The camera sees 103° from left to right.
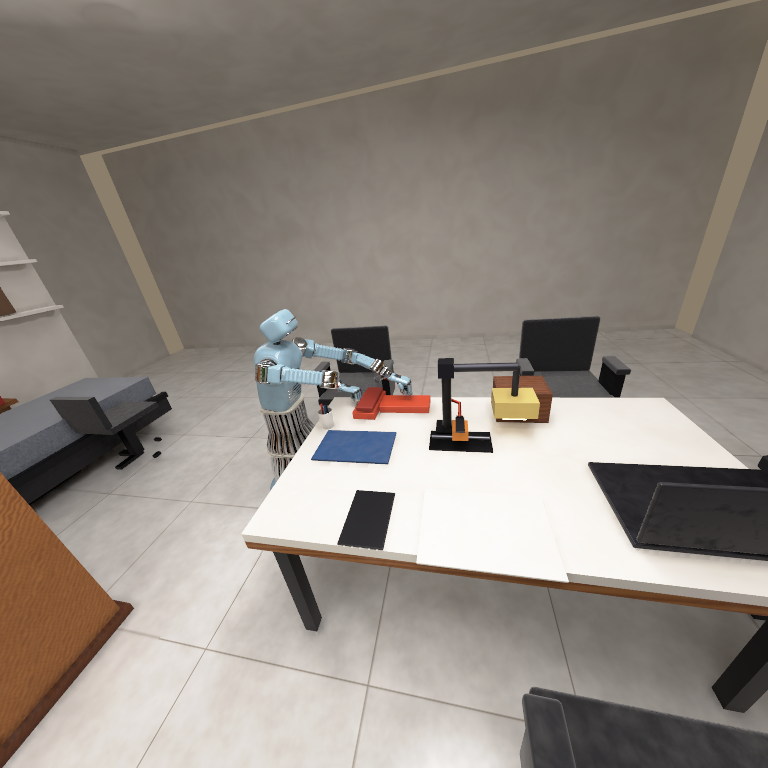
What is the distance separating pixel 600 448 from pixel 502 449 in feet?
1.30

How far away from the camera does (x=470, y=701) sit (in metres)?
1.19

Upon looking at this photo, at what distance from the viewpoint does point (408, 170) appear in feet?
13.25

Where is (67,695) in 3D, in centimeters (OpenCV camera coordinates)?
(-139.5, 137.3, 134.6)

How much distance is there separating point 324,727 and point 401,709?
11.83 inches

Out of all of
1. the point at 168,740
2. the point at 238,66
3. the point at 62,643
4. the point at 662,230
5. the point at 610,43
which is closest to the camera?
the point at 168,740

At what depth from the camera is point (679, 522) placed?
0.84 meters

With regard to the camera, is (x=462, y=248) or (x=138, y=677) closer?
(x=138, y=677)

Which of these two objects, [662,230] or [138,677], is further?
[662,230]

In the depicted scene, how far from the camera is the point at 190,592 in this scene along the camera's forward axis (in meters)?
1.70

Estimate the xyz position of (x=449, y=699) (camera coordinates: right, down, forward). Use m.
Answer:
(0.257, 1.239, 1.200)

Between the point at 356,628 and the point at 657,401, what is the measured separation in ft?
6.09

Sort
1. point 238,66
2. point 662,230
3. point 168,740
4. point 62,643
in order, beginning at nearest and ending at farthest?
1. point 168,740
2. point 62,643
3. point 238,66
4. point 662,230

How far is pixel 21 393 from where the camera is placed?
322.5 cm

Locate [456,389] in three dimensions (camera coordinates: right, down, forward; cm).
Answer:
(81.0, 6.1, 341.4)

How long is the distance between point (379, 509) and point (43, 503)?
311.7 centimetres

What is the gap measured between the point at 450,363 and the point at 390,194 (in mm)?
3821

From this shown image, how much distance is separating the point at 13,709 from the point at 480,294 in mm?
5169

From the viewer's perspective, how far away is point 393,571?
1.67 m

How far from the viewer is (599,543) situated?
930 mm

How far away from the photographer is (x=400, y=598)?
154.8cm

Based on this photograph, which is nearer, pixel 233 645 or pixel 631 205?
pixel 233 645

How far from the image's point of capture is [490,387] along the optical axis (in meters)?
3.37
